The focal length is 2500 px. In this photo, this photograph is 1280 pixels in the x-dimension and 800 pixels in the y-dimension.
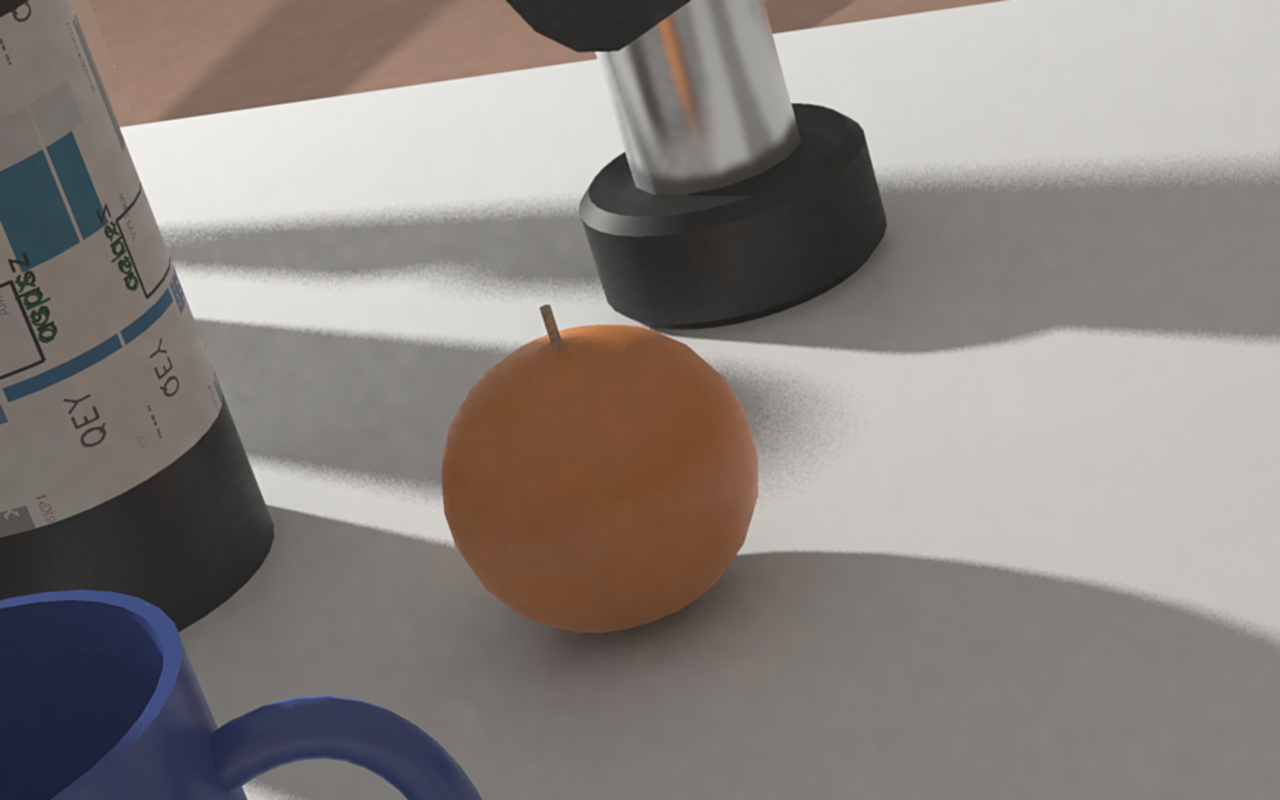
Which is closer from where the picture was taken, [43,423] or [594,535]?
[594,535]

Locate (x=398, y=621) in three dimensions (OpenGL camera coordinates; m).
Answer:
(-0.057, -0.052, -0.588)

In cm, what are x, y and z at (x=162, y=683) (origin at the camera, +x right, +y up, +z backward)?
(-7.3, -4.3, -38.0)

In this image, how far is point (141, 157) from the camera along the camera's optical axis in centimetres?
99.9

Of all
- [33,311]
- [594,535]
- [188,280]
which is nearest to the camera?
[594,535]

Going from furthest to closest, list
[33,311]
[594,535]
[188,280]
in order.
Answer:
[188,280] → [33,311] → [594,535]

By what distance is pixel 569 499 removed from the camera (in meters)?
0.52

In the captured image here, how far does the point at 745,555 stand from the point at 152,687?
18.8 cm

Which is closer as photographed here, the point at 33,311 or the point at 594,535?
the point at 594,535

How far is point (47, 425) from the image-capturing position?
1.922ft

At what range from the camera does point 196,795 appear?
37.9cm

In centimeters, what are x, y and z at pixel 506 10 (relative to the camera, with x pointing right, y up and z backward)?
(-21.7, 63.4, -406.5)

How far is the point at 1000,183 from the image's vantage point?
72.6cm

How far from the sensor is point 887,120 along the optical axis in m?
0.80

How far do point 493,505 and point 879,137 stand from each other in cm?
30.2

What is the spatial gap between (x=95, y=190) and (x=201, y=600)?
0.11 meters

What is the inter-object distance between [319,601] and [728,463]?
0.13m

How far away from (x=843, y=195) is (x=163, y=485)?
0.20 metres

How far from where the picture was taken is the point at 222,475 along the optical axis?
0.62 m

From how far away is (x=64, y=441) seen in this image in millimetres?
588

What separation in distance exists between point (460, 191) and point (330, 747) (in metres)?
0.48

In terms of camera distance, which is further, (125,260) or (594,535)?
(125,260)

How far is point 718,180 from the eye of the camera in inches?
26.96
